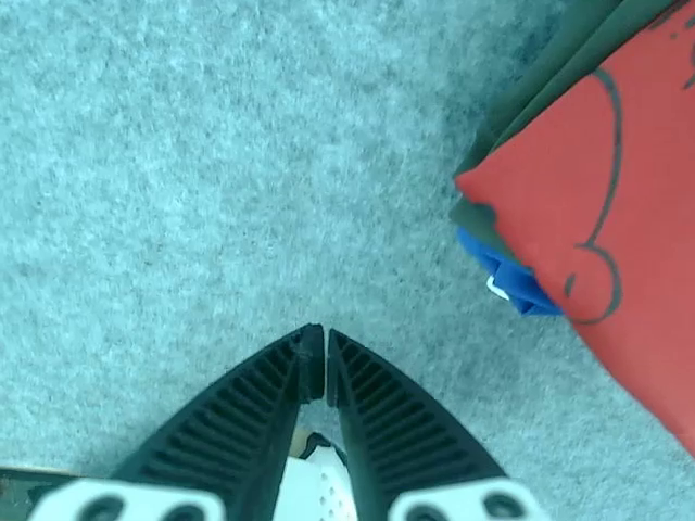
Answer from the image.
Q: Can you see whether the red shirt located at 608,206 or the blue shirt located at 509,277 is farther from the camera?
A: blue shirt
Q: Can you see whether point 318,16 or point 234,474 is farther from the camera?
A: point 318,16
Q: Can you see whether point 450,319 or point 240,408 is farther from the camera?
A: point 450,319
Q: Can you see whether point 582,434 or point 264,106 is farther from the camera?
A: point 582,434
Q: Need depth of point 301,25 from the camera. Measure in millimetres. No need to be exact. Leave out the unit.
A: 183
